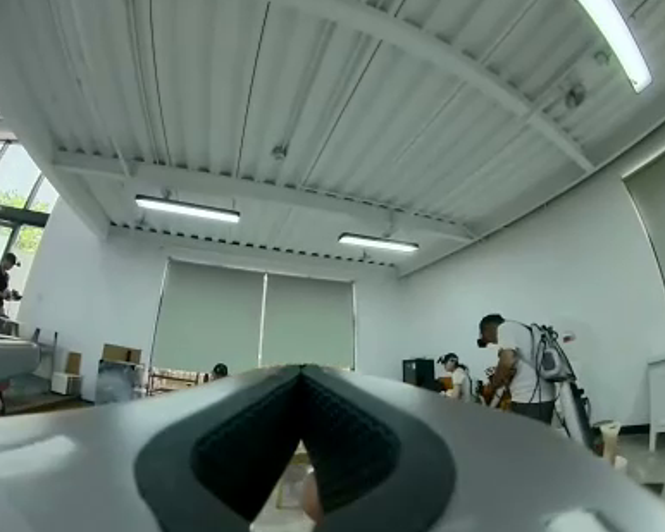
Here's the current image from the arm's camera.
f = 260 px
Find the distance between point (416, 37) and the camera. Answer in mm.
1122 millimetres.
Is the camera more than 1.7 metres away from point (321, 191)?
Yes.
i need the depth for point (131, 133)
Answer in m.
1.773 metres.
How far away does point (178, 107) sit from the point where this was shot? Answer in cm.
162.1 centimetres.
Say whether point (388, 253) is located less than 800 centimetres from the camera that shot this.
Yes.
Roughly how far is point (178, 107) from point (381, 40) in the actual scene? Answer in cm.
160.4 centimetres.
